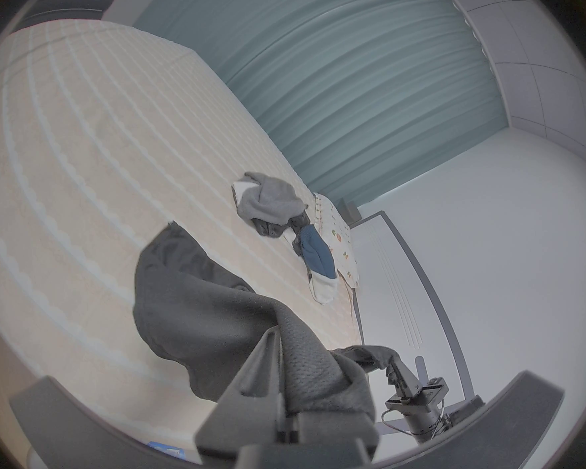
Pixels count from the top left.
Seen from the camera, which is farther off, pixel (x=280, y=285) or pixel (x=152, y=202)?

Pixel (x=280, y=285).

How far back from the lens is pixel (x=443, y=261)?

799 millimetres.

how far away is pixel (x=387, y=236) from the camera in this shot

1197 millimetres.

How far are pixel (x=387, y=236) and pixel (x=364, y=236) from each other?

191 millimetres.

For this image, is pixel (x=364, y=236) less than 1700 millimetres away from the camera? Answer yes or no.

Yes.

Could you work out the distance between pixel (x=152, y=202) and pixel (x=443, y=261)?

1258 millimetres.

